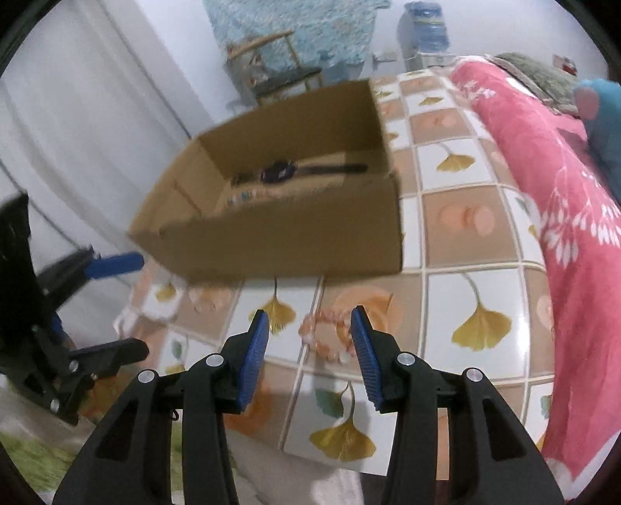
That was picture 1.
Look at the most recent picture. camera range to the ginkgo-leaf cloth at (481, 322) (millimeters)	148
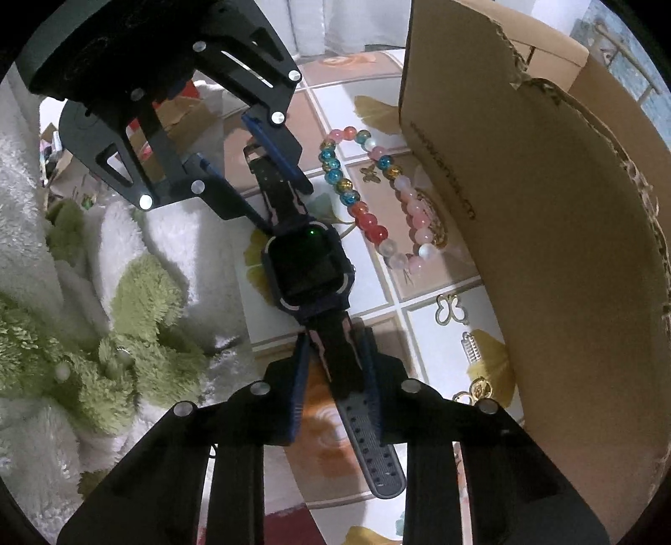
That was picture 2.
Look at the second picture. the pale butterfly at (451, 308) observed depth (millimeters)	139
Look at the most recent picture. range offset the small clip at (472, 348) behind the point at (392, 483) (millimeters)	36
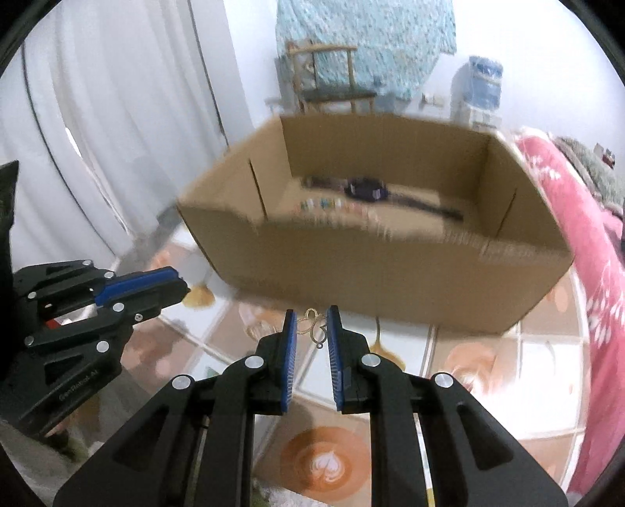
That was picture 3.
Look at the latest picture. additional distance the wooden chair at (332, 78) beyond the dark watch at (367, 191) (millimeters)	1141
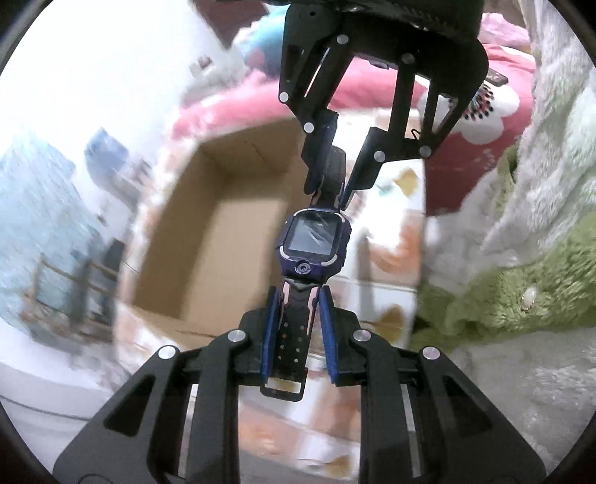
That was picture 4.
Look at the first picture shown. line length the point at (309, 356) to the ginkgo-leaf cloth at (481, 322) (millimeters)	149
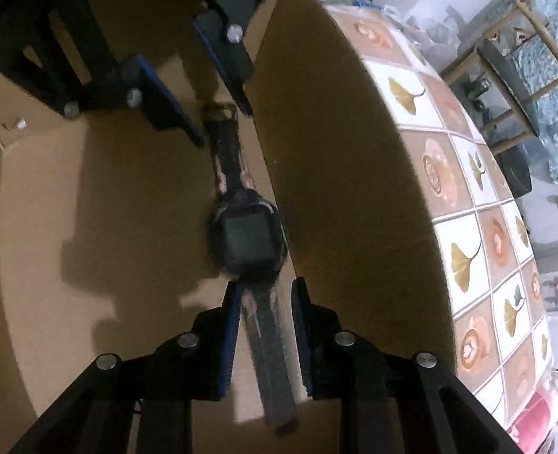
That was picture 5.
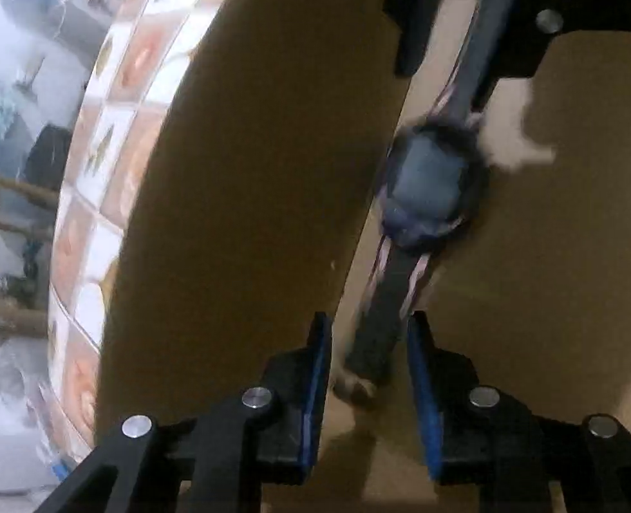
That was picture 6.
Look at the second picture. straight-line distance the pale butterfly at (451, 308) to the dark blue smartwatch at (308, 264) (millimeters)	85
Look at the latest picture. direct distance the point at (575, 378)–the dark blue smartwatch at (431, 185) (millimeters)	98
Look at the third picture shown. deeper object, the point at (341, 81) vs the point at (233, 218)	point at (341, 81)
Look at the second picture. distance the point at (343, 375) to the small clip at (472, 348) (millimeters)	78
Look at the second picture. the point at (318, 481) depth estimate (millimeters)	117
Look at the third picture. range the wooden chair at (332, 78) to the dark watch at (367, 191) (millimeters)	1714
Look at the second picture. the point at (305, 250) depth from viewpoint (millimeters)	137
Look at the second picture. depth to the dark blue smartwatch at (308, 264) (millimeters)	135
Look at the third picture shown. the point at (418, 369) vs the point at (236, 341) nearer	point at (418, 369)
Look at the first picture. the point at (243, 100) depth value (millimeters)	1635
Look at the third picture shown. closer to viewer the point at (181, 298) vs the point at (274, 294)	point at (181, 298)
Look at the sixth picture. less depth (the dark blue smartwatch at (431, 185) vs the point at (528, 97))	dark blue smartwatch at (431, 185)
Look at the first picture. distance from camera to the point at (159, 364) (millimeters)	244
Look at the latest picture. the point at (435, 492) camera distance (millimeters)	149
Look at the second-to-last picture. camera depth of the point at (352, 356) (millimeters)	71
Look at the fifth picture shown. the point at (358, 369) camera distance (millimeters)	66
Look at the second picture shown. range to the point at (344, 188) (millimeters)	158
